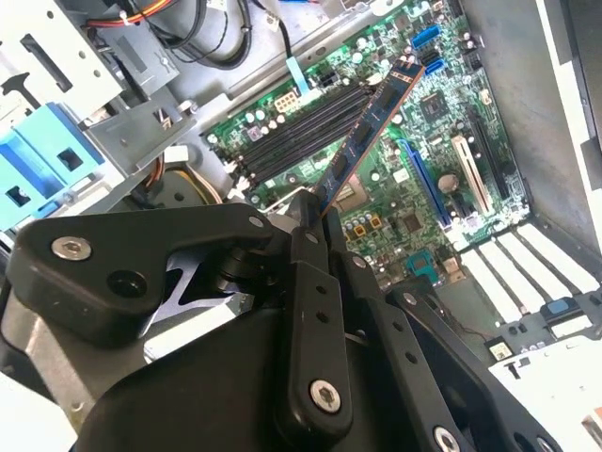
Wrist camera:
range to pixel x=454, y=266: 0.386 meters
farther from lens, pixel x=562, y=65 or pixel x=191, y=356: Pixel x=562, y=65
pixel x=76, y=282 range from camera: 0.064 meters
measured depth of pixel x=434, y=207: 0.375 meters
